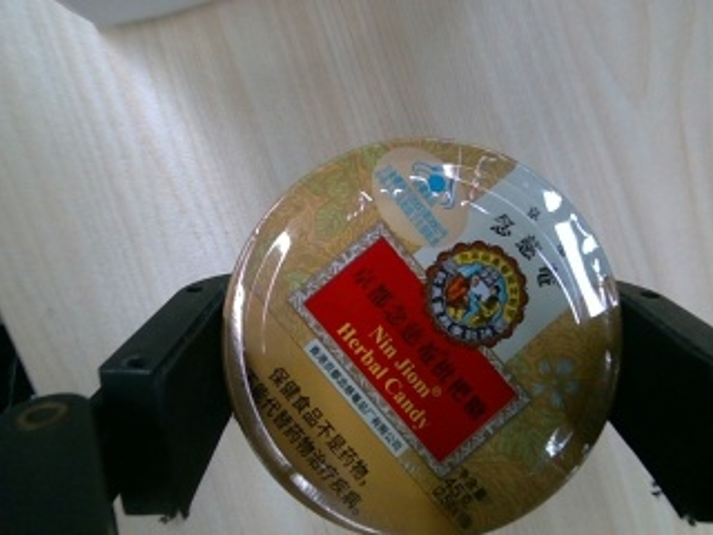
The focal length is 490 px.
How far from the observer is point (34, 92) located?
161mm

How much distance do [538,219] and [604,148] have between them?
120mm

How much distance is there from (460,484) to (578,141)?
14.1cm

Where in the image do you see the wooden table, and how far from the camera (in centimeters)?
(226, 134), 16.6 centimeters

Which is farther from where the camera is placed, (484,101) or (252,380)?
(484,101)

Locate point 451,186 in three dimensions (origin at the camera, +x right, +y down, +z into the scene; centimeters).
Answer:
(1.6, -1.3, 8.0)

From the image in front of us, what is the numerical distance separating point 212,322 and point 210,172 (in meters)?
0.098

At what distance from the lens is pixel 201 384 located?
7.8 centimetres

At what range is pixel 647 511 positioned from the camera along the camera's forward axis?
0.655 ft

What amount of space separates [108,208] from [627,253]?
0.190 m

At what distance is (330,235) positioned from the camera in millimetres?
80

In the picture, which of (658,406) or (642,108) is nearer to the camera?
(658,406)

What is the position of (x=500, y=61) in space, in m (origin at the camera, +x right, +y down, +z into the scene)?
(0.051, -0.073, 0.169)

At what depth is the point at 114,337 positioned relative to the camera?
17.4 cm

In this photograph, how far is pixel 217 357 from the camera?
0.277 ft

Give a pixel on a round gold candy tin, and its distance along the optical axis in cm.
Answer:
(422, 335), 8.0 cm

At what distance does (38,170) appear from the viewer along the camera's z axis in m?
0.164

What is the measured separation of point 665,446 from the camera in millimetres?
75
